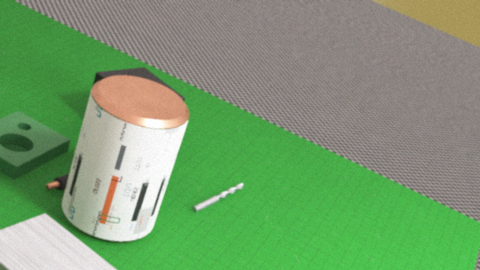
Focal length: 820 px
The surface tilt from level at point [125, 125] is 89 deg.
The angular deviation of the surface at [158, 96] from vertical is 90 deg.
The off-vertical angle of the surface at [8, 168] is 0 deg.
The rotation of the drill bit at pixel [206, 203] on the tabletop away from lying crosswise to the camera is 55 deg.
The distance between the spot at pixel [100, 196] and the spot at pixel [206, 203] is 12.9 centimetres.
